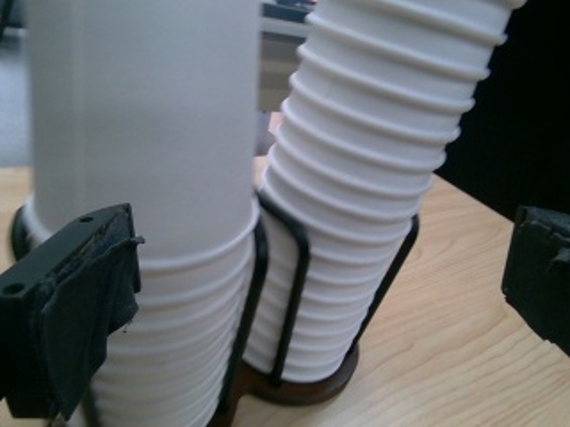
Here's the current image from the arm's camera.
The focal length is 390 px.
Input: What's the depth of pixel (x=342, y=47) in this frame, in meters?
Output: 0.158
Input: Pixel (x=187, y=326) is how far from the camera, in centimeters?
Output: 15.0
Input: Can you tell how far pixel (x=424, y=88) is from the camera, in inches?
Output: 6.1
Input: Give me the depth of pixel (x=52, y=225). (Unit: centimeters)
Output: 12.1
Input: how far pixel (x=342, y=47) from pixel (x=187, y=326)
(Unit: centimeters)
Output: 12.8
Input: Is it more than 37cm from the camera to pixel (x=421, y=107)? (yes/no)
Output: no
